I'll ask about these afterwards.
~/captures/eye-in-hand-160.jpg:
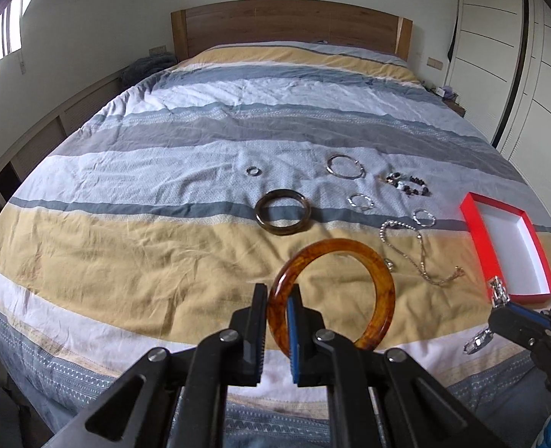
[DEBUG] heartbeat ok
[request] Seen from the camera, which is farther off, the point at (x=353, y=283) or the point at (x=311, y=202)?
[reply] point at (x=311, y=202)
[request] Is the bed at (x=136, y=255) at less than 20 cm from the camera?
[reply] no
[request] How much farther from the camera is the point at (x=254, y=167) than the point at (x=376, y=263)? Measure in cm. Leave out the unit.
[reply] 25.7
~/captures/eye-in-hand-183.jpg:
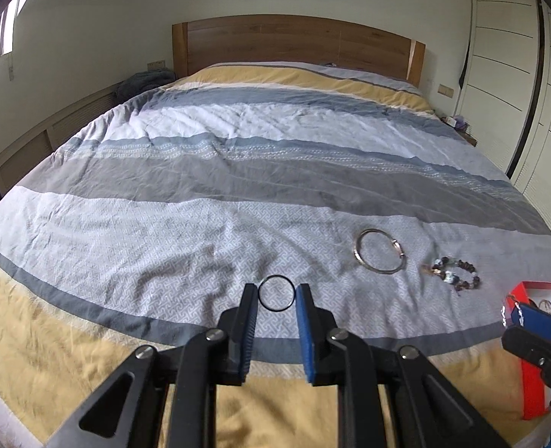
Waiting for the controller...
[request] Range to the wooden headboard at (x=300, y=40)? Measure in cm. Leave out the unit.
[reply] 123.5
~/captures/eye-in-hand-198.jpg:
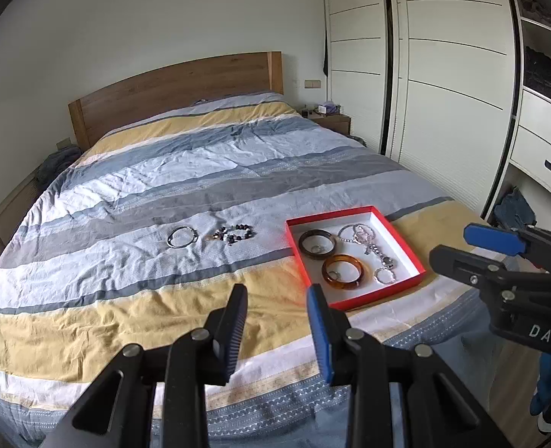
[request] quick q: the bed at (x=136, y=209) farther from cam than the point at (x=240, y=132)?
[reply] no
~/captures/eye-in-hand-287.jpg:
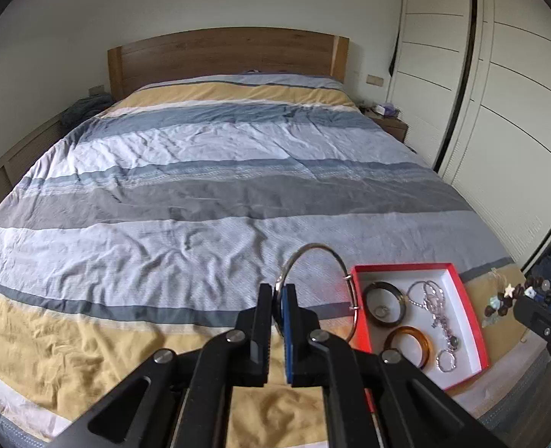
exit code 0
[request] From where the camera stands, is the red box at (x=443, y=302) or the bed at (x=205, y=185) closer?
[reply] red box
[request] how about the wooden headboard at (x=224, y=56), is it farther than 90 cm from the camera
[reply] yes
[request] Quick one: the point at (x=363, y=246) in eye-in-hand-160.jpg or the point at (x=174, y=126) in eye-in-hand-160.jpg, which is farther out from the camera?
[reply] point at (x=174, y=126) in eye-in-hand-160.jpg
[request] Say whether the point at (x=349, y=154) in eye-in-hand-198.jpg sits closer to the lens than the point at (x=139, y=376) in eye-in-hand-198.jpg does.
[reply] no
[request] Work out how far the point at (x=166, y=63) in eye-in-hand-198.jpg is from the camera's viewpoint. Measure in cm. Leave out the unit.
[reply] 139.7
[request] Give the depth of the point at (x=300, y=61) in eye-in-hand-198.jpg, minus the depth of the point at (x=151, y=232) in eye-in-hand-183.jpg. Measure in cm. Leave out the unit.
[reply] 149.1
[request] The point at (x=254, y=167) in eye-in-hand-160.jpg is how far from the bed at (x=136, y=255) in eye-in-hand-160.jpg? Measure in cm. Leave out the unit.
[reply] 23.1
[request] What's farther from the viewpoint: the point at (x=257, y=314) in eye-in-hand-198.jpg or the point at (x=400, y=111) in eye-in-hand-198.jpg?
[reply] point at (x=400, y=111) in eye-in-hand-198.jpg
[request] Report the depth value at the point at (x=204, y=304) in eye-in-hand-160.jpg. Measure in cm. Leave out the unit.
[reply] 22.9
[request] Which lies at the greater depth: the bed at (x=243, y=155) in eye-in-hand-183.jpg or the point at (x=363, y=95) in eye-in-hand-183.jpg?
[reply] point at (x=363, y=95) in eye-in-hand-183.jpg
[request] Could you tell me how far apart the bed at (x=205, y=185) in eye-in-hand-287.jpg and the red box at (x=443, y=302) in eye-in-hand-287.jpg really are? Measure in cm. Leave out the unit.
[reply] 53.5
